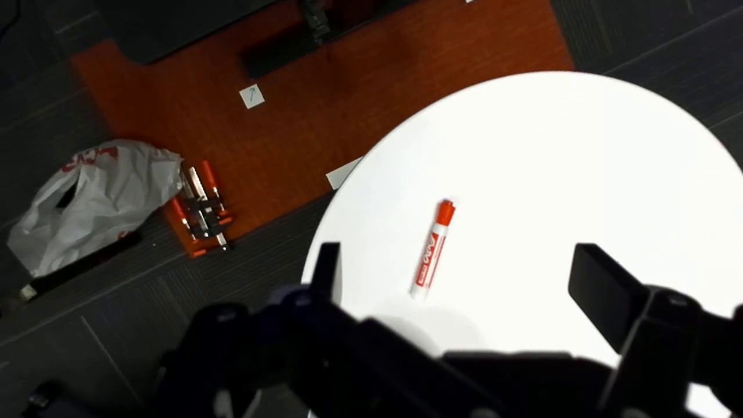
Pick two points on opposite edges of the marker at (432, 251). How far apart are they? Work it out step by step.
Actual span ~ 12.5 cm
Endpoints: (416, 299), (449, 201)
Apparent span = sqrt((449 - 416)**2 + (299 - 201)**2) = 103 px
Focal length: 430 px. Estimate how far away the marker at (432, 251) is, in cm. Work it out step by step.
Distance = focal length * actual span / apparent span = 430 * 12.5 / 103 = 52.2 cm
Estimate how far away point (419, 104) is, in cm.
116.4
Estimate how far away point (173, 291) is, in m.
1.201
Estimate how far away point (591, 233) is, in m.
0.510
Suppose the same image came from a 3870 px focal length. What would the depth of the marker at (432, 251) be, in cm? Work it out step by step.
Distance = focal length * actual span / apparent span = 3870 * 12.5 / 103 = 469.7 cm
